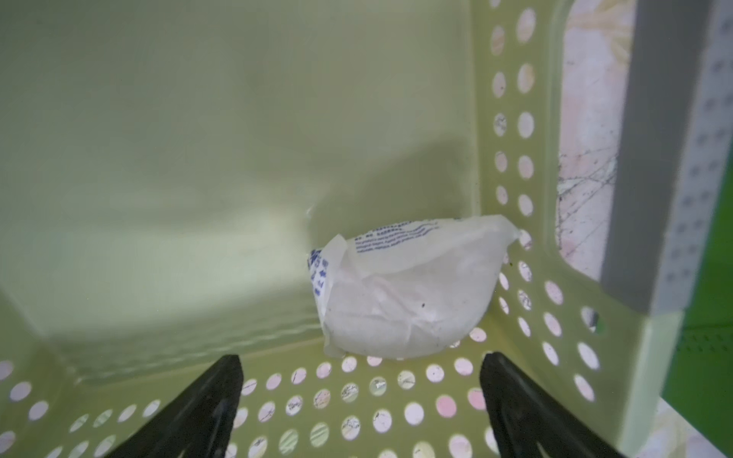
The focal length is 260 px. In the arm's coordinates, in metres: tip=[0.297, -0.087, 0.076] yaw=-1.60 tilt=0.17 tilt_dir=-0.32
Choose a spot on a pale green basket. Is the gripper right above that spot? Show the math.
Pale green basket: pixel (511, 166)
Where the gripper would land: (359, 316)
Error right in the image ≈ 0.065 m
Error up in the image ≈ 0.066 m
Image right, in the arm's axes = (cos(yaw), sin(yaw)) = (cos(-1.60), sin(-1.60)) = (-0.029, -1.000)
Image up, in the arm's axes = (-sin(yaw), cos(yaw)) = (1.000, -0.029)
Move = error right * image right + error up * image up = 0.065 * (-0.029, -1.000) + 0.066 * (1.000, -0.029) = (0.064, -0.067) m
Target = tip + move = (0.297, -0.087) + (0.064, -0.067) = (0.361, -0.154) m
Distance to move = sqrt(0.064^2 + (-0.067)^2) = 0.093 m
Lined up (within 0.02 m)? 0.093 >= 0.02, so no
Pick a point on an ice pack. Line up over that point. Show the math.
Ice pack: pixel (409, 293)
Where the gripper would land: (359, 316)
Error right in the image ≈ 0.024 m
Error up in the image ≈ 0.013 m
Image right, in the arm's axes = (cos(yaw), sin(yaw)) = (cos(-1.60), sin(-1.60)) = (-0.029, -1.000)
Image up, in the arm's axes = (-sin(yaw), cos(yaw)) = (1.000, -0.029)
Move = error right * image right + error up * image up = 0.024 * (-0.029, -1.000) + 0.013 * (1.000, -0.029) = (0.012, -0.024) m
Target = tip + move = (0.297, -0.087) + (0.012, -0.024) = (0.309, -0.111) m
Distance to move = sqrt(0.012^2 + (-0.024)^2) = 0.027 m
Lined up to begin with (within 0.02 m)? 0.027 >= 0.02, so no
